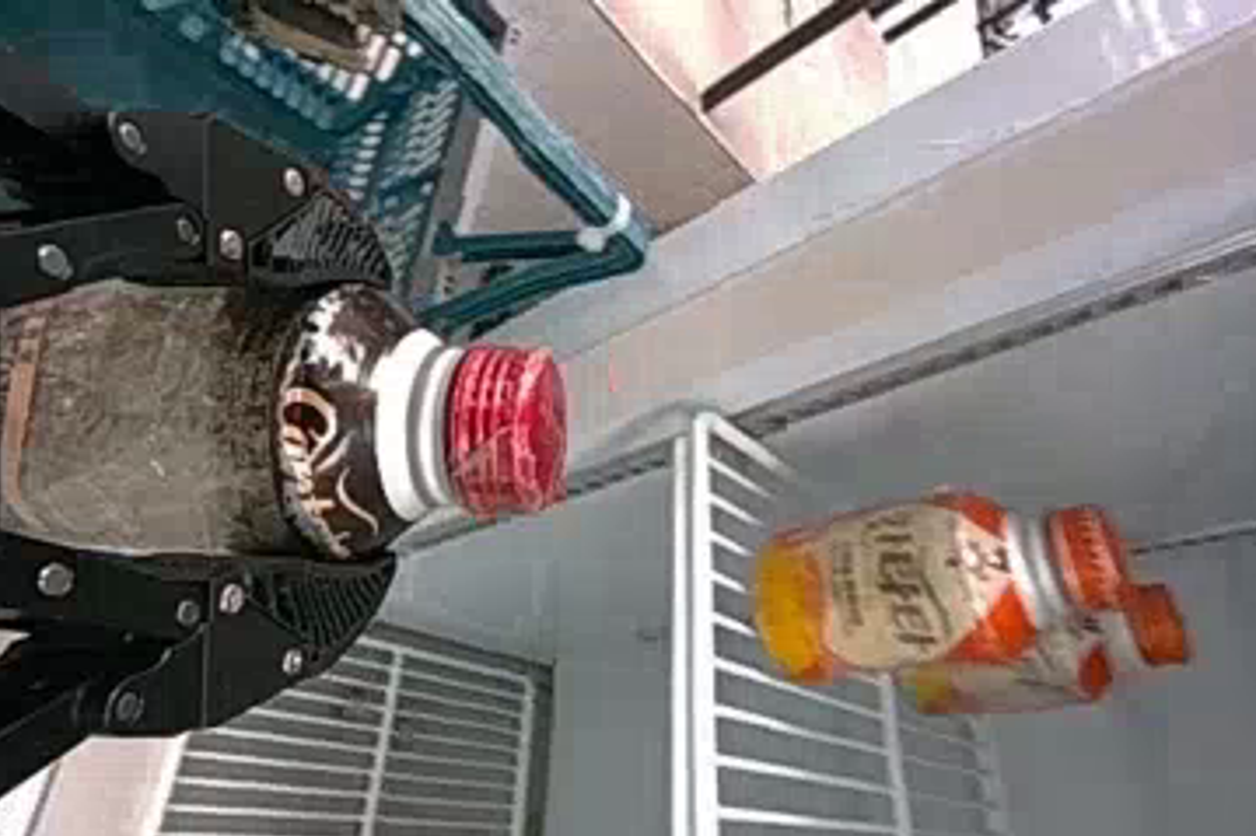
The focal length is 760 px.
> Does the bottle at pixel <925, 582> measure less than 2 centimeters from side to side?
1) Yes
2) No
2
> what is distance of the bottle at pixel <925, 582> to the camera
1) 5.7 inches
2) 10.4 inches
2
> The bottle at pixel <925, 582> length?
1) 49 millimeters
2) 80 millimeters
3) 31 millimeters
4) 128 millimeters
4
